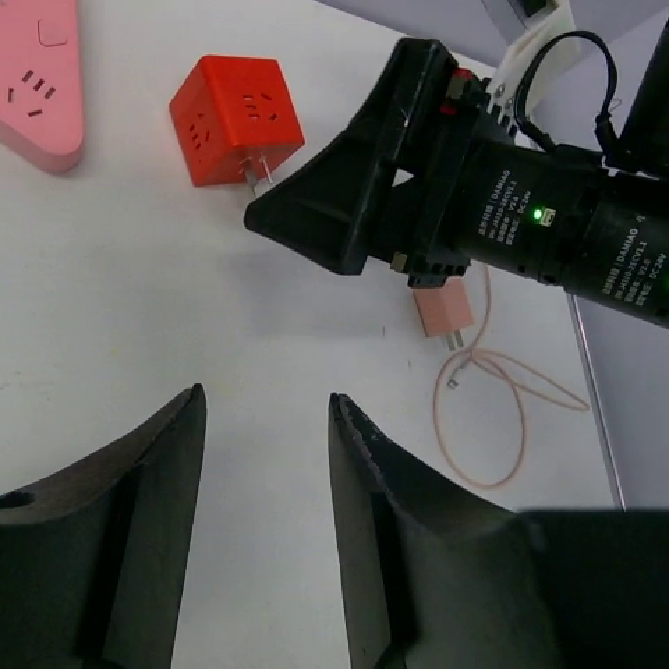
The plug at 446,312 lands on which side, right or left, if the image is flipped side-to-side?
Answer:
left
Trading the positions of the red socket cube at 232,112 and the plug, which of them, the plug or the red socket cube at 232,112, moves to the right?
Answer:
the red socket cube
